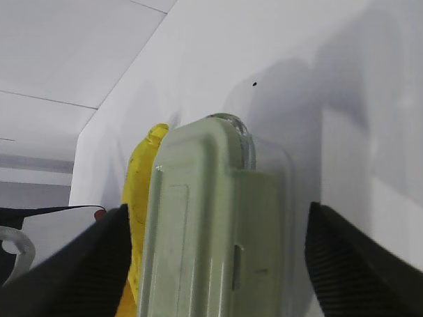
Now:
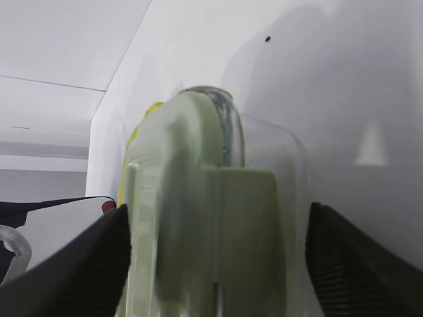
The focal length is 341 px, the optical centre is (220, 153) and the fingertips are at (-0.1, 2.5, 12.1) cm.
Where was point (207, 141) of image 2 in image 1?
[231, 151]
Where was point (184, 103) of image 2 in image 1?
[211, 125]
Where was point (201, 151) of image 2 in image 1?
[227, 158]
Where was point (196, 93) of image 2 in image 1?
[219, 118]
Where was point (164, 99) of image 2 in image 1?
[165, 122]
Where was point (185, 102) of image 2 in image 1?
[213, 124]
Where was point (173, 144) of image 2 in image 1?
[203, 153]
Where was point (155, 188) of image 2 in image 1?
[184, 185]
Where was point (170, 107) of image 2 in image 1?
[197, 127]
